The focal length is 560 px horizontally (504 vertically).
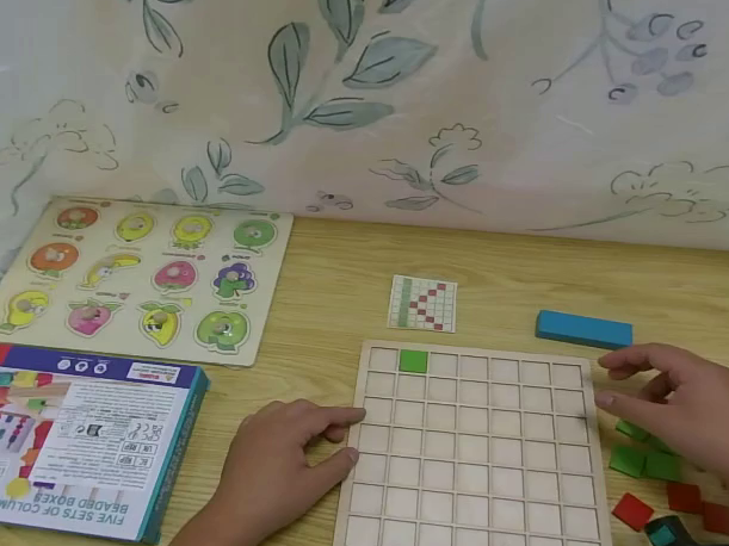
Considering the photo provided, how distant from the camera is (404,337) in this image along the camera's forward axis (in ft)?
1.847

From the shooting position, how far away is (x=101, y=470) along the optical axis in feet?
1.465

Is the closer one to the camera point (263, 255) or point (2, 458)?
point (2, 458)

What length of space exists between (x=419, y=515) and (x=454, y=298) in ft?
0.813

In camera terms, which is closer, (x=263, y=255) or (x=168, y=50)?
(x=168, y=50)

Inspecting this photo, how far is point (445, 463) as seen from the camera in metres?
0.481

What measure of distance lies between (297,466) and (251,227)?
33.4 cm

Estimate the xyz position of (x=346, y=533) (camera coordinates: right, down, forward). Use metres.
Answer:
(-0.014, 0.238, 0.443)

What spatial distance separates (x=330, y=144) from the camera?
21.41 inches

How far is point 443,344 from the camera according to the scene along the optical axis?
55.9cm

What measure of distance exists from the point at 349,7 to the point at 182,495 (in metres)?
0.462

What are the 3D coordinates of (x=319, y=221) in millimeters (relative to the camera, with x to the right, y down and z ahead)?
(-53, -67, 660)

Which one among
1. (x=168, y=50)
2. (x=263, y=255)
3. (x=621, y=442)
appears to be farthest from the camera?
(x=263, y=255)

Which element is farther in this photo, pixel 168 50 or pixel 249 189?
pixel 249 189

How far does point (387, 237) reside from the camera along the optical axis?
646 mm

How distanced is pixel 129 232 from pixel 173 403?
0.268 m

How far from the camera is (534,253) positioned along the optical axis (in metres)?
0.640

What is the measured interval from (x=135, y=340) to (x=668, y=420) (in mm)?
485

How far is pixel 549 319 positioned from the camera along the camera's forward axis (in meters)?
0.578

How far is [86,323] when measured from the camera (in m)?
0.572

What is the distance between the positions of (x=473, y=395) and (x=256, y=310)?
0.788 feet

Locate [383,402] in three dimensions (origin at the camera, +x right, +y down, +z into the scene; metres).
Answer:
(0.018, 0.135, 0.517)

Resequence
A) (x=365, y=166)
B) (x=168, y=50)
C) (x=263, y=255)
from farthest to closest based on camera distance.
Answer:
(x=263, y=255)
(x=365, y=166)
(x=168, y=50)
